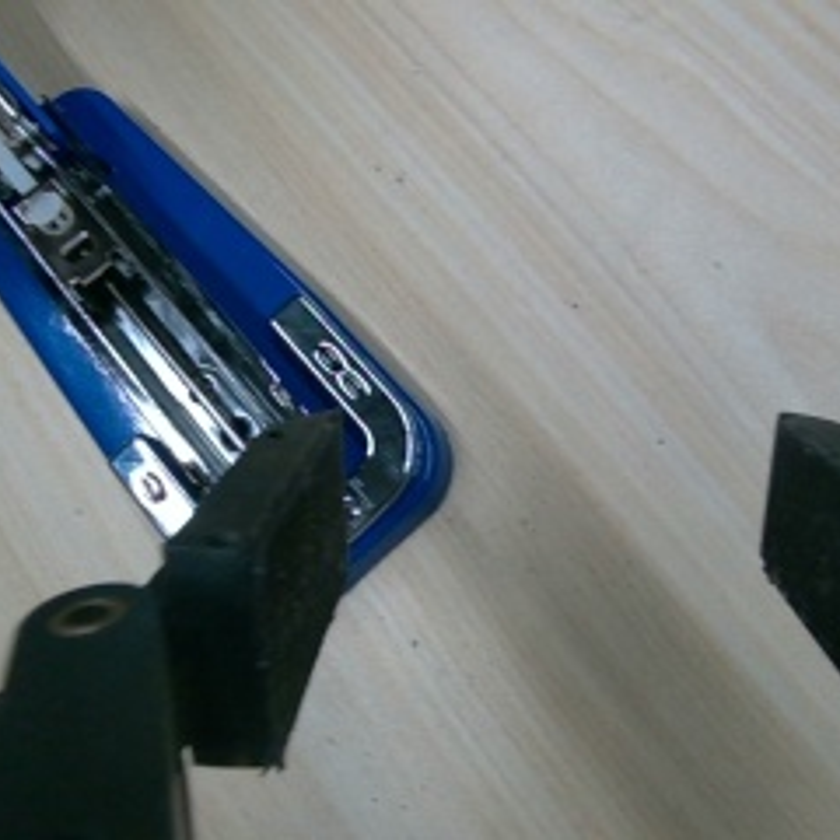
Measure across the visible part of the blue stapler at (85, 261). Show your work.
True span ≈ 5.0 cm
Endpoints: (20, 323), (184, 170)
Apparent span = sqrt((184 - 20)^2 + (323 - 170)^2) = 224 px
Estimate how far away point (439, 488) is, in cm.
15.7
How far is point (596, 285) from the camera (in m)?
0.17
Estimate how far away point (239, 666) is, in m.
0.07
